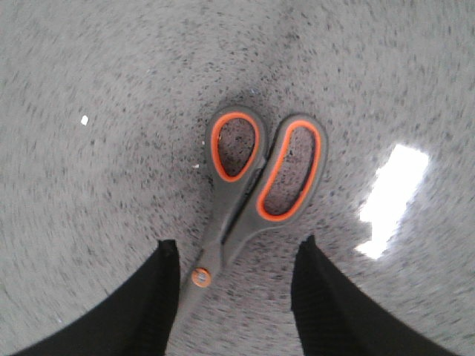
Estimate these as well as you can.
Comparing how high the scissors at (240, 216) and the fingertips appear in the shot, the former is higher.
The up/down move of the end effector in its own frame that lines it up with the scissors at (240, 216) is 0.04 m down.
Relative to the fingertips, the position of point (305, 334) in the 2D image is lower.
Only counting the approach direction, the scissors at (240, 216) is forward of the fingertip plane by 0.10 m.
